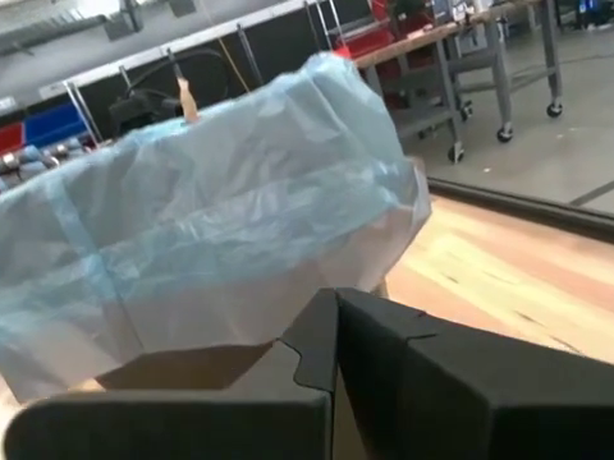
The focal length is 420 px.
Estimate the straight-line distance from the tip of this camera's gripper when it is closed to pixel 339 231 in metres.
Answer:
0.044

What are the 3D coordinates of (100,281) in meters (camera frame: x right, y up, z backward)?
(-0.086, -0.022, -0.170)

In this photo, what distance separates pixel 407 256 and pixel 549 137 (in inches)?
129.97

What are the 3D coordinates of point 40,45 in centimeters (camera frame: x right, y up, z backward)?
(-269.2, 186.5, -407.8)

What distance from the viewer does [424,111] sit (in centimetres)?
373.0

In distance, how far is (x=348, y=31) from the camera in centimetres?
462.1

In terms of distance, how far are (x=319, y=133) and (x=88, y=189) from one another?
98 millimetres

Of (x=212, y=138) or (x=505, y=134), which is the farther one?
(x=505, y=134)

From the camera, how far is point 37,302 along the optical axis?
0.173 m

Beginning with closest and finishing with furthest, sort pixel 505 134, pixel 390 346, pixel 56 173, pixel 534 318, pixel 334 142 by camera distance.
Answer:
pixel 390 346 < pixel 334 142 < pixel 56 173 < pixel 534 318 < pixel 505 134

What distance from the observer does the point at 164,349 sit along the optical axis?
17.1 cm

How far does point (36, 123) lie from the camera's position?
155.47 inches

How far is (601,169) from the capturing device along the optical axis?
2448 mm

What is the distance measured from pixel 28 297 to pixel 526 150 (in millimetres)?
3499

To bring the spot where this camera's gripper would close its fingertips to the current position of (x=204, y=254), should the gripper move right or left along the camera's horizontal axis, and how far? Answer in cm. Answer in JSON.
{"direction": "left", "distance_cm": 4.6}

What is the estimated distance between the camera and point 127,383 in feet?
0.651

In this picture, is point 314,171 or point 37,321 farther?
point 37,321

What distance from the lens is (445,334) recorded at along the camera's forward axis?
0.227 feet

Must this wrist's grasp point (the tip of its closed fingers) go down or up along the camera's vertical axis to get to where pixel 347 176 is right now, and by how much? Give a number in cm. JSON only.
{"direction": "up", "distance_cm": 3.8}

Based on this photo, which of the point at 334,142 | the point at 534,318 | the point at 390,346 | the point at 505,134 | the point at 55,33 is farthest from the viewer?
the point at 55,33

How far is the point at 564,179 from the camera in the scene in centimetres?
249.7

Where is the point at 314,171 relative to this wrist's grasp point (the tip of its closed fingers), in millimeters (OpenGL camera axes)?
(-5, 40, -37)

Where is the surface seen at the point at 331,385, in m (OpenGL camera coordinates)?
(0.004, -0.023, -0.061)

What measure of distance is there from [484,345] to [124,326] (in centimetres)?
15.0

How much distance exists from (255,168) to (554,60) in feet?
13.942

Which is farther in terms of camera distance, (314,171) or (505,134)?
(505,134)

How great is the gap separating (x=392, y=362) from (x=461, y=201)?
0.553 m
